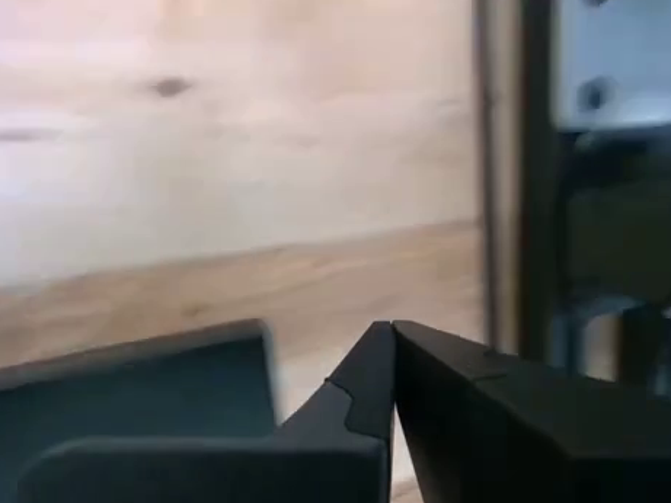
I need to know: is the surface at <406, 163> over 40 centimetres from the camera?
No

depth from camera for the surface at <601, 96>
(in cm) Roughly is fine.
15 centimetres

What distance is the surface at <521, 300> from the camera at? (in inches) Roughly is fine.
7 inches

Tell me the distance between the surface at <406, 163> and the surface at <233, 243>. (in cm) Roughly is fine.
6 centimetres

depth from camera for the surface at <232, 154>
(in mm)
140 millimetres

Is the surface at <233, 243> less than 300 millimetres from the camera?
Yes

